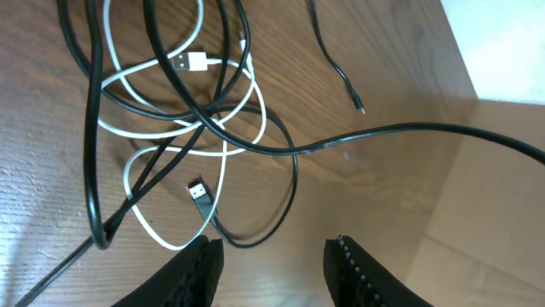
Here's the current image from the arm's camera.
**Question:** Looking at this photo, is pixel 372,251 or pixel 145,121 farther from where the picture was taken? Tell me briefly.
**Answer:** Pixel 372,251 is the more distant one.

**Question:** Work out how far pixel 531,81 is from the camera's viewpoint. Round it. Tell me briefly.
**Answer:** Somewhere near 60 cm.

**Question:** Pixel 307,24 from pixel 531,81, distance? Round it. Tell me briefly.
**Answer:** That's roughly 61 cm.

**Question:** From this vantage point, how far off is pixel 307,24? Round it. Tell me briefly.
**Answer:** Close to 28 cm.

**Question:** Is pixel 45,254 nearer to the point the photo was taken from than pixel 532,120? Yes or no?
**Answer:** Yes

